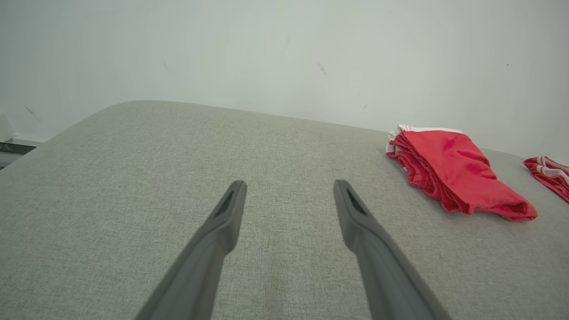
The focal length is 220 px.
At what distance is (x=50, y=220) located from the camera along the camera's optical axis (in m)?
0.179

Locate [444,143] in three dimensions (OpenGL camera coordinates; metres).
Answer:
(0.227, 0.012, -0.298)

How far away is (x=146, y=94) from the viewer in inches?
24.63

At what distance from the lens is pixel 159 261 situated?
0.166 metres

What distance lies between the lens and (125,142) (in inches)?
11.30

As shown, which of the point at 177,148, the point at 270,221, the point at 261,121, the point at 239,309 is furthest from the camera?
the point at 261,121

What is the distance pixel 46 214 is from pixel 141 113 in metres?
0.232

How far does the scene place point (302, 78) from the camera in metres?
0.599

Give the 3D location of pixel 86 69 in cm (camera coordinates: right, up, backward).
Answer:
(-54.6, 23.1, -59.2)

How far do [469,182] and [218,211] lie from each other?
12.16 inches

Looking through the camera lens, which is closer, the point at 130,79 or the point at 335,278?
the point at 335,278

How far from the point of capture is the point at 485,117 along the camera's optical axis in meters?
0.670

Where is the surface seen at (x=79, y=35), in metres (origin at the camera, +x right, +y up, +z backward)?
(-0.529, 0.305, -0.546)

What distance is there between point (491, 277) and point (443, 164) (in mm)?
127

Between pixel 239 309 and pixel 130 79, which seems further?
pixel 130 79

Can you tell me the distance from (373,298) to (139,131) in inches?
13.71

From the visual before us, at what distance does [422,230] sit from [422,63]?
21.27 inches

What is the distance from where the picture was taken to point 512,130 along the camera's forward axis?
0.697 meters

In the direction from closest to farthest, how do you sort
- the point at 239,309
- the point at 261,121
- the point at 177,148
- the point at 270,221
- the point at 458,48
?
the point at 239,309, the point at 270,221, the point at 177,148, the point at 261,121, the point at 458,48

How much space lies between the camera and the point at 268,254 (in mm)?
180

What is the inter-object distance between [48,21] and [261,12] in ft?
1.827

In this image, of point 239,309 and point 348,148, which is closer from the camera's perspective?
point 239,309

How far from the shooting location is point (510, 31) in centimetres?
54.4
